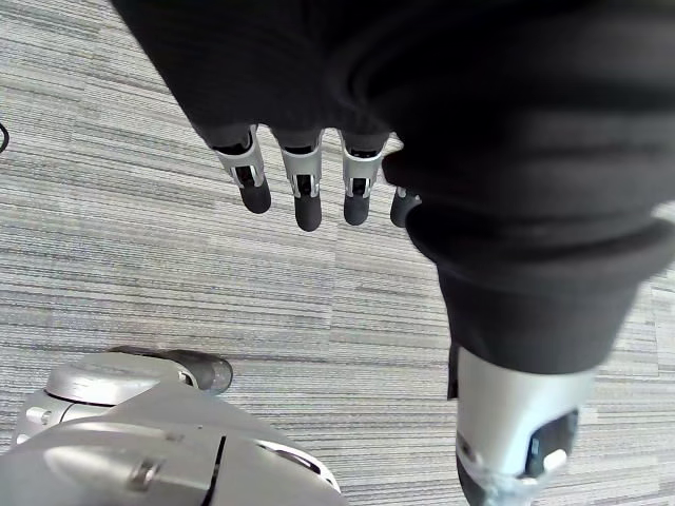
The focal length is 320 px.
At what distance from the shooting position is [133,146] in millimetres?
521

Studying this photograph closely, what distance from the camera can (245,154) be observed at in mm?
147

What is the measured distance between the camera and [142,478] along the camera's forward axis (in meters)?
0.114

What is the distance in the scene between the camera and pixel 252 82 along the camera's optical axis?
8.0cm

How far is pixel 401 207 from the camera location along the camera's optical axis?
18.3 centimetres

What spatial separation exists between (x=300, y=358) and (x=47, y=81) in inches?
23.92

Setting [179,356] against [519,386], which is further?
[179,356]

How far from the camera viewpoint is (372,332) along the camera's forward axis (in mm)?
621

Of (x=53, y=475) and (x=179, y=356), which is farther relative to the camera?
(x=179, y=356)

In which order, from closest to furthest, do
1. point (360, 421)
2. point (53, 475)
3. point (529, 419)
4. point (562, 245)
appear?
point (562, 245), point (529, 419), point (53, 475), point (360, 421)

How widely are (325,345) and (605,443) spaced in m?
0.783

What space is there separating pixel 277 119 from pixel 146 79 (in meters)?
0.608

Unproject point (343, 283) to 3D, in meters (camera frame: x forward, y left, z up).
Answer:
(0.611, 0.006, -0.034)

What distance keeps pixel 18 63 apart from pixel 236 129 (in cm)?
65.4

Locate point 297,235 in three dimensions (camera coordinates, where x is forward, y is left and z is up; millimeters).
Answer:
(591, 90, 56)

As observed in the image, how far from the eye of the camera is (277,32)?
62 mm

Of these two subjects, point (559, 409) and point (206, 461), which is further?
point (206, 461)

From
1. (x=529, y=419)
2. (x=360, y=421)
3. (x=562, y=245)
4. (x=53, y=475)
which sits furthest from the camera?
(x=360, y=421)

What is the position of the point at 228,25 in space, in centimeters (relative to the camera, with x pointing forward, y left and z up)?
(6.3, 2.3, 4.8)

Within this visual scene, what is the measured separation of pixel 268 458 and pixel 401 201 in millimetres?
144

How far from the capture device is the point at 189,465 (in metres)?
0.123

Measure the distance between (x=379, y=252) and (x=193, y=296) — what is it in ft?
1.142

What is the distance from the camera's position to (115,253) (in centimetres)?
50.1
